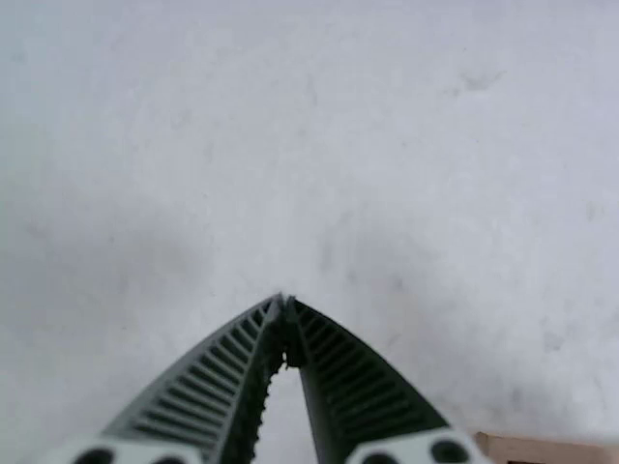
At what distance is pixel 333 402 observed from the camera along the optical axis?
0.300 feet

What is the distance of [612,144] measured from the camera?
0.233 meters

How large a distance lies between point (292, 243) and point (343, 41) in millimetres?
105

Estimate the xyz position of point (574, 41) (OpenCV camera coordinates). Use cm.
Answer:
(14.8, -10.8, 24.4)

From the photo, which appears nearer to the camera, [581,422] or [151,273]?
[151,273]

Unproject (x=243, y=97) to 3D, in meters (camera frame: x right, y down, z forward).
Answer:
(-0.030, -0.061, 0.197)

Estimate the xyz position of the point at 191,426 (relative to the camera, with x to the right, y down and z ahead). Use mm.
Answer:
(-22, 36, 82)

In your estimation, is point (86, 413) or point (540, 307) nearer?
point (86, 413)

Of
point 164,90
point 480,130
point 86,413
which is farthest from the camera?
point 480,130

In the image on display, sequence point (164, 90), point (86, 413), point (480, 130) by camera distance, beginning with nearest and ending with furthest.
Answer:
point (86, 413), point (164, 90), point (480, 130)

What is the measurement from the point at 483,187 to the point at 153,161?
0.497 ft

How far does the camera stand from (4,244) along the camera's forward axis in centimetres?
16.5

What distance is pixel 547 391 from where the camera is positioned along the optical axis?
0.195 metres

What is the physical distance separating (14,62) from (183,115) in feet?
0.234

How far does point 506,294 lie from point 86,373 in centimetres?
17.8

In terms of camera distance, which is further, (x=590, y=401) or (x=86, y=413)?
(x=590, y=401)

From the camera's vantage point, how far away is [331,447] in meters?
0.083

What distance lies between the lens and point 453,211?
0.204 meters

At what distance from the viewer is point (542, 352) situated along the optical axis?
19.8 cm

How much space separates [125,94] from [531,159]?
0.636 ft

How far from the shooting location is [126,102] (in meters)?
0.186

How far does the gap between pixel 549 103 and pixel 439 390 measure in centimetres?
15.9

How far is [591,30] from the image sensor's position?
0.249m
